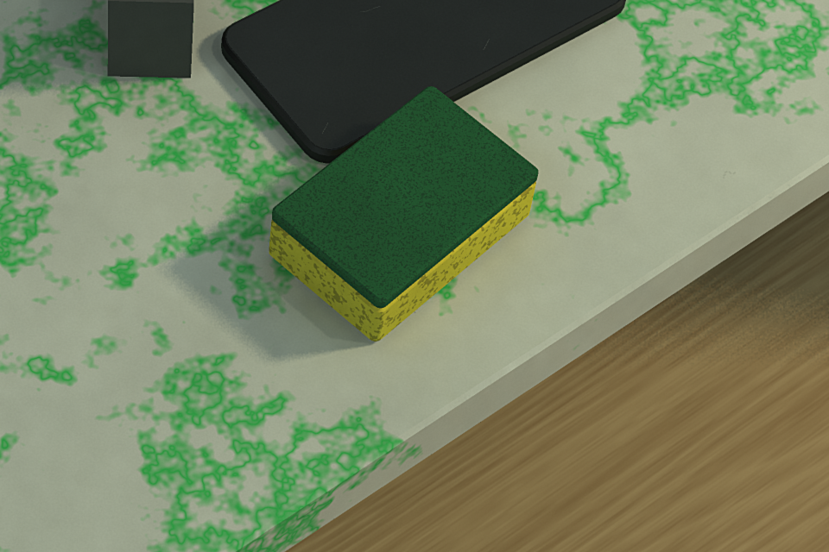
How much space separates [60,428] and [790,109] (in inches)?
12.93

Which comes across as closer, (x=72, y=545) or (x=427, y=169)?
(x=72, y=545)

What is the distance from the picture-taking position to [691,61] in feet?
3.64

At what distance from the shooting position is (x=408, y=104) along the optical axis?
1.04 metres

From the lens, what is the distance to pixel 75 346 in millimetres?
1004

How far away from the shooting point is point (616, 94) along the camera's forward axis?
109.6cm

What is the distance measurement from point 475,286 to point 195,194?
0.11 meters

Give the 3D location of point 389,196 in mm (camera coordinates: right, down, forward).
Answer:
(-10, -30, 1020)

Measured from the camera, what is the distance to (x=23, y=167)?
1.05 m

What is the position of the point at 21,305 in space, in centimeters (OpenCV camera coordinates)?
(-14.7, 1.1, 101.2)

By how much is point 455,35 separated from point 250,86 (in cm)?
8.6

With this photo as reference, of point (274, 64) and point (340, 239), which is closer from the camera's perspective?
point (340, 239)

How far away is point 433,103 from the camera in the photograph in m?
1.05

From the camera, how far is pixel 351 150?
3.380ft

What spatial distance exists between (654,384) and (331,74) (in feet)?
2.55

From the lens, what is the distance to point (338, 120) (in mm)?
1065

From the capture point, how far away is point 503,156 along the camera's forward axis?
1035 millimetres

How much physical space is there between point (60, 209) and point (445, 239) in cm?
15.0

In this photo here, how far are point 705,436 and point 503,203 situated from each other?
0.80 metres

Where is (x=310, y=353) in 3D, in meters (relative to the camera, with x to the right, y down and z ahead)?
(-0.039, 0.029, 1.012)

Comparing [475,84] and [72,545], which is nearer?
[72,545]
